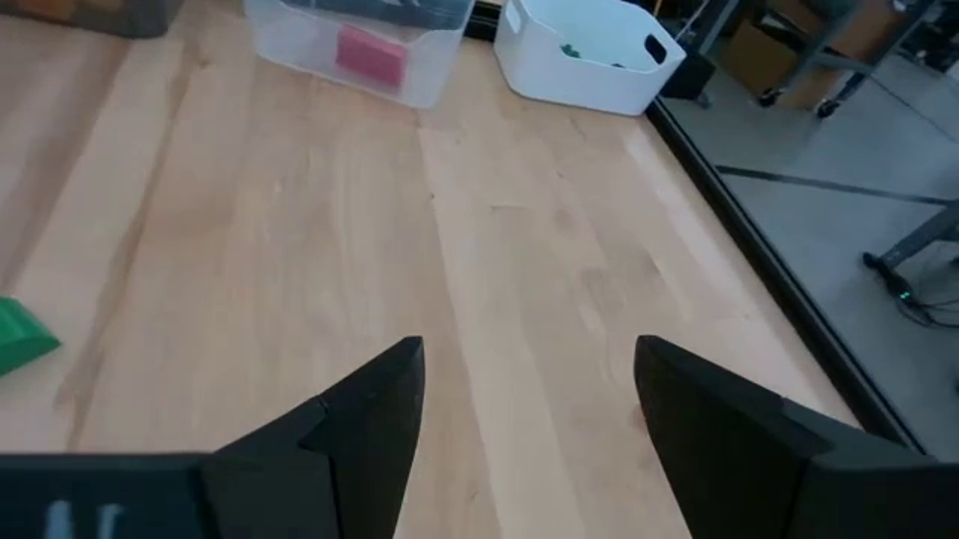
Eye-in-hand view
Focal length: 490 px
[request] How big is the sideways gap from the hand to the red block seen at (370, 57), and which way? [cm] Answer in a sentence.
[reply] To line the gripper up with the red block seen at (370, 57), it needs to move 11 centimetres left.
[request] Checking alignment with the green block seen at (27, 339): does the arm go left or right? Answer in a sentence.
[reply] For alignment with the green block seen at (27, 339), the direction of travel is left.
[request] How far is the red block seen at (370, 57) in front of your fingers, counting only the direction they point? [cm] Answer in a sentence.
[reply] The approach-axis offset between the TCP and the red block seen at (370, 57) is 36 centimetres.
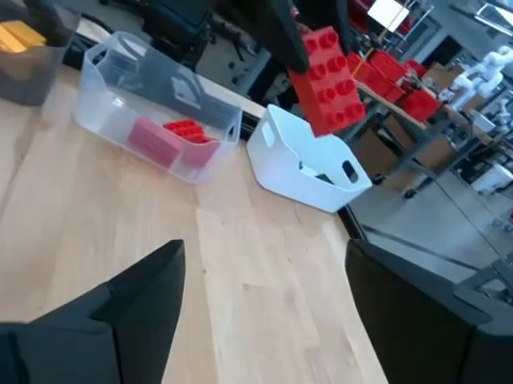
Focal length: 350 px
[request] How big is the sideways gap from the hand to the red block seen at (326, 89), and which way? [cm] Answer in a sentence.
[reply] To line the gripper up with the red block seen at (326, 89), it needs to move 5 centimetres right.
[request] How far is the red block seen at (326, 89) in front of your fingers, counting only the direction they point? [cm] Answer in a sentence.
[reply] The approach-axis offset between the TCP and the red block seen at (326, 89) is 12 centimetres.
